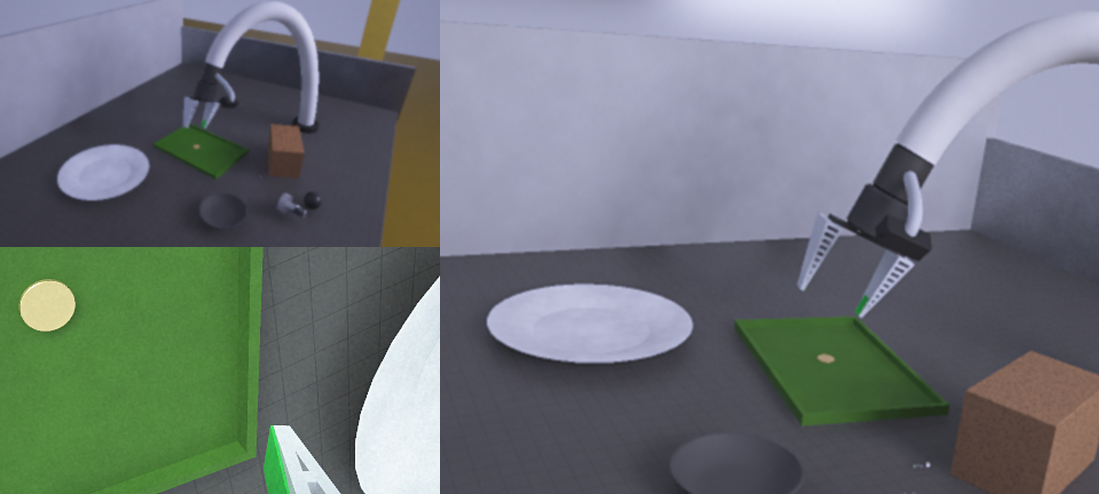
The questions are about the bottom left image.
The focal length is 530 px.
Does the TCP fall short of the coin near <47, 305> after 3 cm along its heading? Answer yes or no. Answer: yes
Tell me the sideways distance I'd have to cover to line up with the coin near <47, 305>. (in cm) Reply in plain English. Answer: The off-center distance of the coin near <47, 305> from the gripper centerline is 2.9 cm to the left.
